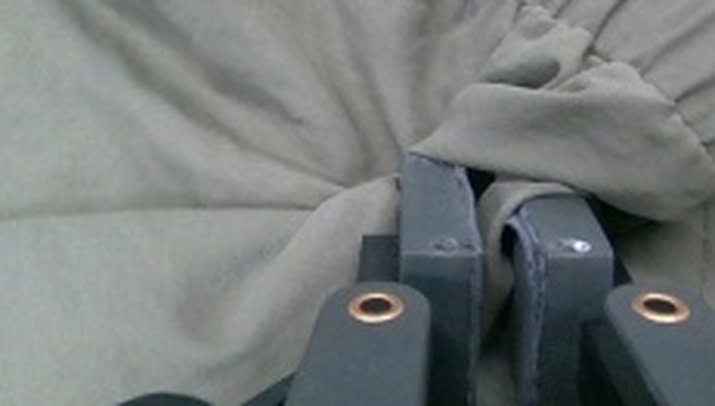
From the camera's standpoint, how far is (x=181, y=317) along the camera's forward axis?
0.426ft

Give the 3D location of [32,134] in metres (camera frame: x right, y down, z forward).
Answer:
(-0.076, -0.016, 0.165)

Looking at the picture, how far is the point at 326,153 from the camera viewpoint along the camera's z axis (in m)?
0.144

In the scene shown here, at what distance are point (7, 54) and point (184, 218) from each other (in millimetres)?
71

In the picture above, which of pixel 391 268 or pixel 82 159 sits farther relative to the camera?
pixel 82 159

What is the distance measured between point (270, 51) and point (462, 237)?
0.089 meters

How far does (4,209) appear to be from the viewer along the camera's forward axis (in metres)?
0.159

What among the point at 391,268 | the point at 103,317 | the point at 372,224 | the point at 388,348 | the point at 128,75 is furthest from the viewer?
the point at 128,75

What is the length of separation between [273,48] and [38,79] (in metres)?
0.061

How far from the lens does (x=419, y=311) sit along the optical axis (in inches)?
2.82

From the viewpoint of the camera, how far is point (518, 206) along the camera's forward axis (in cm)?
9.1

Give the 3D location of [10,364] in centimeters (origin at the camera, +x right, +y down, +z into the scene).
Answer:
(-6.5, 3.0, 13.5)

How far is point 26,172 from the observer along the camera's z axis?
161mm

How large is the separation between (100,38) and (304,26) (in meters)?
0.054

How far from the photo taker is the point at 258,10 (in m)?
0.161

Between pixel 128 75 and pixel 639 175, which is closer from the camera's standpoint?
pixel 639 175

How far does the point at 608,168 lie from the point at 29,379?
0.110 m

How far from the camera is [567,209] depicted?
0.286 ft

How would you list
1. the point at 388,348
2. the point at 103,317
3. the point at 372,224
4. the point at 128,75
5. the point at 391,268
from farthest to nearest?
the point at 128,75
the point at 103,317
the point at 372,224
the point at 391,268
the point at 388,348

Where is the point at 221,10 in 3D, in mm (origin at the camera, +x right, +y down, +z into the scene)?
(-32, -46, 162)

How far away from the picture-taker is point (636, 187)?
9.4 cm

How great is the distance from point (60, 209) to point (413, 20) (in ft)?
0.290

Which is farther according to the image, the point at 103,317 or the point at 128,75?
the point at 128,75
